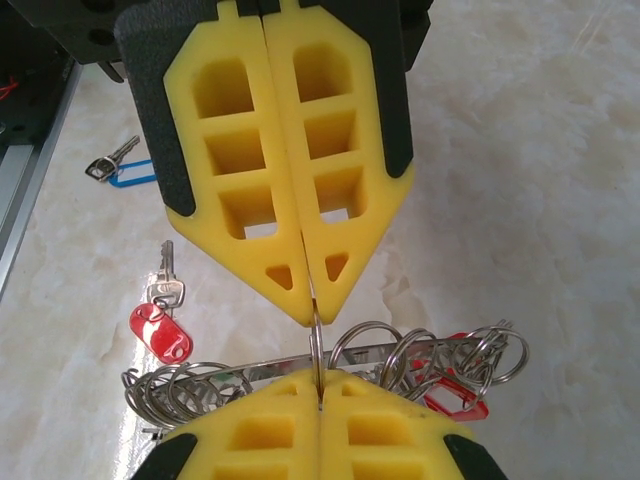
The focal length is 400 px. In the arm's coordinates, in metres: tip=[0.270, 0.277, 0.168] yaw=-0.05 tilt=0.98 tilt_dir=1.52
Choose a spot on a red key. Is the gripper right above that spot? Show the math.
Red key: at (152, 325)
Going straight down, the gripper lands at: (320, 440)
Offset right in the picture ≈ -0.112 m
Offset up in the picture ≈ 0.069 m
Picture right, in the arm's axes = (cos(yaw), sin(yaw)) = (cos(-0.05), sin(-0.05)) = (0.999, -0.050)
Picture up, in the arm's axes = (-sin(yaw), cos(yaw)) = (0.050, 0.999)
Move = offset right * picture right + offset up * picture up = -0.112 * (0.999, -0.050) + 0.069 * (0.050, 0.999) = (-0.108, 0.075) m
Target = tip + move = (0.270, 0.277) + (-0.108, 0.075) = (0.162, 0.352) m
Length of the move = sqrt((-0.108)^2 + 0.075^2) = 0.131 m
Lined up (within 0.02 m)? 0.131 >= 0.02, so no
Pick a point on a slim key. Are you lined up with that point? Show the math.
Slim key: at (103, 167)
Going straight down, the gripper lands at: (320, 440)
Offset right in the picture ≈ -0.177 m
Offset up in the picture ≈ 0.199 m
Picture right, in the arm's axes = (cos(yaw), sin(yaw)) = (cos(-0.05), sin(-0.05)) = (0.999, -0.050)
Picture up, in the arm's axes = (-sin(yaw), cos(yaw)) = (0.050, 0.999)
Move = offset right * picture right + offset up * picture up = -0.177 * (0.999, -0.050) + 0.199 * (0.050, 0.999) = (-0.167, 0.208) m
Target = tip + move = (0.270, 0.277) + (-0.167, 0.208) = (0.103, 0.485) m
Length of the move = sqrt((-0.167)^2 + 0.208^2) = 0.267 m
Lined up (within 0.02 m)? 0.267 >= 0.02, so no
